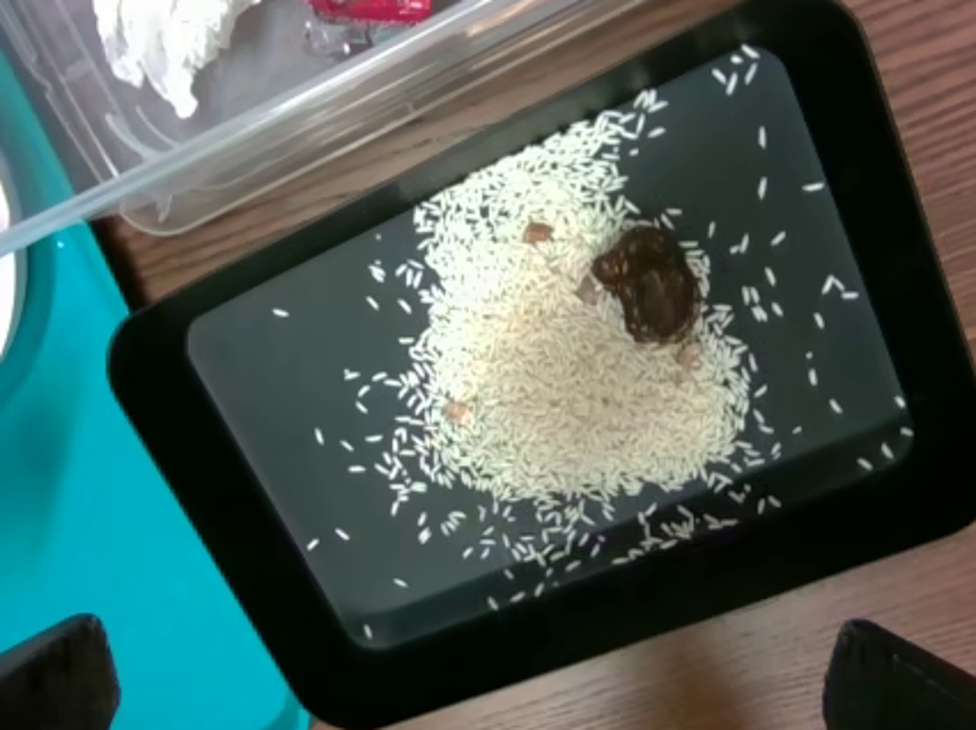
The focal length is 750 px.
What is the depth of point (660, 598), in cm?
29.4
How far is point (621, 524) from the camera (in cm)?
30.4
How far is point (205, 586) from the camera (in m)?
0.332
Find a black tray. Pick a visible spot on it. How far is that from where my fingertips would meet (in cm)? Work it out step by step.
Where the fingertips would meet: at (465, 658), depth ≈ 9.5 cm
Black tray: at (226, 373), depth ≈ 30.3 cm
Forward = object depth - fingertip depth = 30.3 - 9.5 = 20.8 cm
Right of the fingertips ≈ -9.8 cm
Down from the fingertips ≈ -4.0 cm
Distance = √(forward² + right² + down²) = √(20.8² + (-9.8)² + (-4.0)²) = 23.3 cm
